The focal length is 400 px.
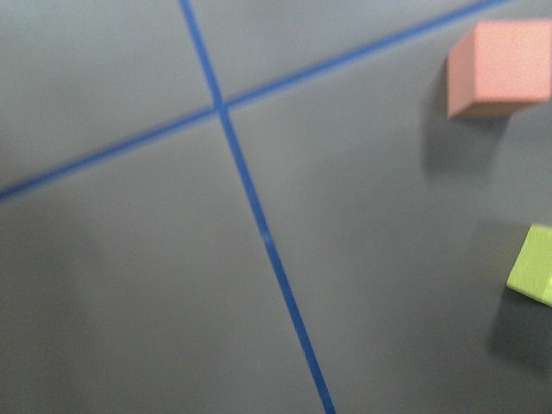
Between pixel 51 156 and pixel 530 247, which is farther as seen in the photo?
pixel 51 156

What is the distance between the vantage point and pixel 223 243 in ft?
1.320

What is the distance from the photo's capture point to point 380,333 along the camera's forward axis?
1.299 ft

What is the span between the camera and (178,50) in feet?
1.301

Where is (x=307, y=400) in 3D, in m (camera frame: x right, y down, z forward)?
(0.031, 0.192, 0.403)

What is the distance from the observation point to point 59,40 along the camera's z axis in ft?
1.324

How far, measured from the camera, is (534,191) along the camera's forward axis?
381 millimetres

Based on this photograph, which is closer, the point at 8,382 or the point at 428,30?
the point at 428,30

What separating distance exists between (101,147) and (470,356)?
0.422 metres

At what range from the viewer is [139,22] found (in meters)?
0.398

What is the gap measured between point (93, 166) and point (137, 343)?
0.187m

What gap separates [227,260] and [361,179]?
155mm

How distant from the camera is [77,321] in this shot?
415 millimetres

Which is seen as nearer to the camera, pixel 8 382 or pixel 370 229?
pixel 370 229

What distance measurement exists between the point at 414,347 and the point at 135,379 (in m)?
0.284

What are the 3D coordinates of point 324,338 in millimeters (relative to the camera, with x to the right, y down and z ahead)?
(48, 129, 400)

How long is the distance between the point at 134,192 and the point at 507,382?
414 mm

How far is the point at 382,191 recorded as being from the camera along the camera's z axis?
39.0cm

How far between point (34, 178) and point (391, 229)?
1.195 ft

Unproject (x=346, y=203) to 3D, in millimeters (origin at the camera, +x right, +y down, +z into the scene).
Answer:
(68, -6, 393)

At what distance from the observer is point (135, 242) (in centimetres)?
40.8
